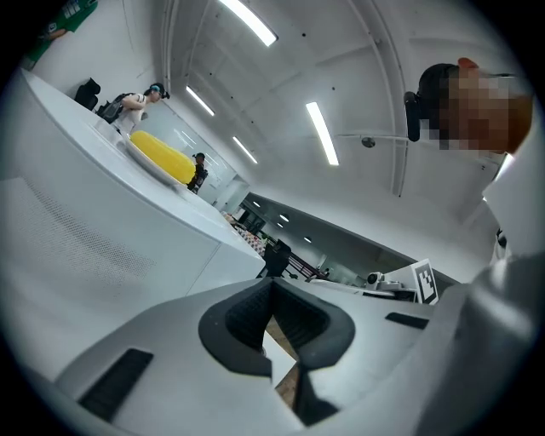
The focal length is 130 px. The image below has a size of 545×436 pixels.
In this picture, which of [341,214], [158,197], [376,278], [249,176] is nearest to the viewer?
[158,197]

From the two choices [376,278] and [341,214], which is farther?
[341,214]

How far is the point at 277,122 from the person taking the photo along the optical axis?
326.4cm

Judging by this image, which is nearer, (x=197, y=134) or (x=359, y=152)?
(x=359, y=152)

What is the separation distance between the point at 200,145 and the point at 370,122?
519.6 cm

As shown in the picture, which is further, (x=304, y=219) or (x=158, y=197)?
(x=304, y=219)

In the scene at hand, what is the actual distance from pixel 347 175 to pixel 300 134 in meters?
1.75

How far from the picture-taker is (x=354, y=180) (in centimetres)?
302.7

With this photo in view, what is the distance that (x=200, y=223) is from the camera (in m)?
0.16

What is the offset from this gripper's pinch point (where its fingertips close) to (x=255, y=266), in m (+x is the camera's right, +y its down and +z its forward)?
(-0.032, 0.030, 0.089)

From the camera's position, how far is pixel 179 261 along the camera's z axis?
141 millimetres

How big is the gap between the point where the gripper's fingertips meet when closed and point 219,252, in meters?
0.08

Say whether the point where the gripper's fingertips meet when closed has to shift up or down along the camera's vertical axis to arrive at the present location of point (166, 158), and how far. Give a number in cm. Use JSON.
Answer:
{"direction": "up", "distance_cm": 14.5}

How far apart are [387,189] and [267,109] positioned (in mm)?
3768

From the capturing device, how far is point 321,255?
15.928ft

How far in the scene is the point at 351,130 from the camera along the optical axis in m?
2.11

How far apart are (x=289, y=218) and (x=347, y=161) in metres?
3.15

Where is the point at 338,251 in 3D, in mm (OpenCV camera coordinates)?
(2702, 1445, 4684)

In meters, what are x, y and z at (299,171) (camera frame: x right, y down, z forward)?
(1.009, -1.556, 4.350)

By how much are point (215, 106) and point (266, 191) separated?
3778mm

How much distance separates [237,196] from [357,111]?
16.585ft

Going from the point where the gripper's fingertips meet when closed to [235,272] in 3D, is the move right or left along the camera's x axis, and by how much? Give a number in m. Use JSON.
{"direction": "left", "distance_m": 0.059}

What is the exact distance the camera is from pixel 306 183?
13.094ft

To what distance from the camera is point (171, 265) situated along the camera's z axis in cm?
13.7

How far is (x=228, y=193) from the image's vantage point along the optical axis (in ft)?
17.57

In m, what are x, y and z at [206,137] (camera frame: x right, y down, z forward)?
(-2.448, -2.983, 4.172)

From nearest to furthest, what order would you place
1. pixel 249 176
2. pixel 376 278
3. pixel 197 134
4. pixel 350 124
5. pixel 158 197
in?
pixel 158 197 < pixel 376 278 < pixel 350 124 < pixel 197 134 < pixel 249 176
